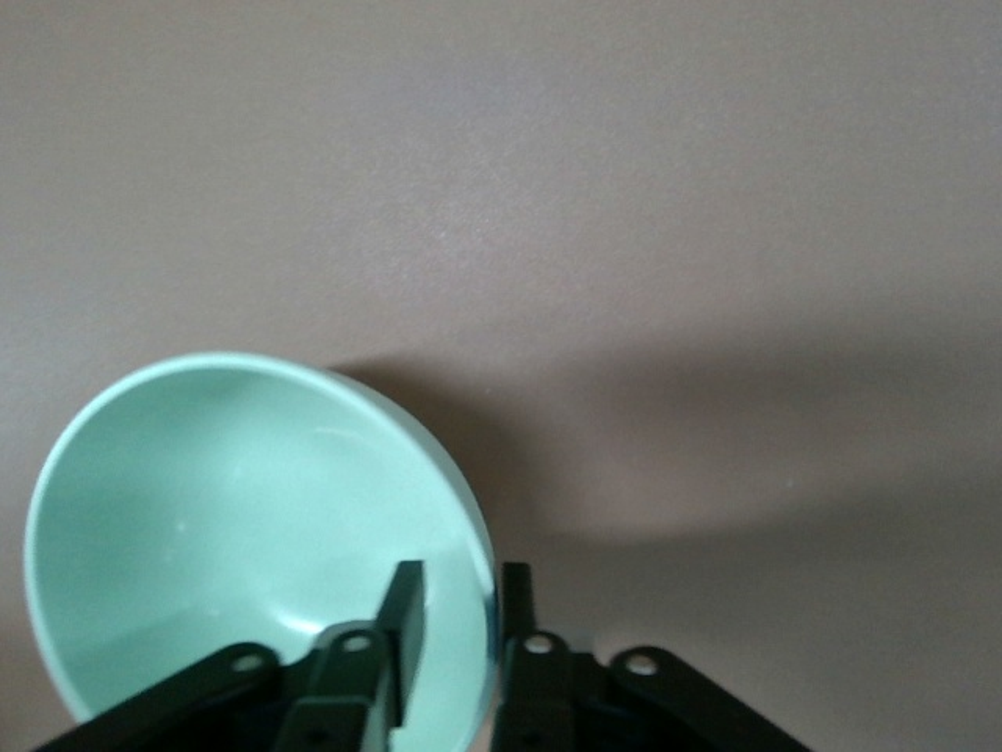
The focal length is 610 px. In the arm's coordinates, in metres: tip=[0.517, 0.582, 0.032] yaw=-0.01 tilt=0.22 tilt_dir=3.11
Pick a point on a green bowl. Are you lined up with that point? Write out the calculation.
Green bowl: pixel (234, 517)
Where the gripper would land: (497, 543)
Gap right in the image ≈ -0.089 m
Gap up in the image ≈ 0.008 m
Image right, in the arm's axes = (cos(yaw), sin(yaw)) = (cos(-0.01), sin(-0.01)) = (1.000, -0.010)
Image up, in the arm's axes = (-sin(yaw), cos(yaw)) = (0.010, 1.000)
Move = gap right × image right + gap up × image up = -0.089 × (1.000, -0.010) + 0.008 × (0.010, 1.000) = (-0.089, 0.009) m
Target = tip + move = (0.517, 0.582) + (-0.089, 0.009) = (0.428, 0.591) m
Distance to move = √((-0.089)² + 0.009²) = 0.089 m
Lined up (within 0.02 m)? 0.089 ≥ 0.02, so no
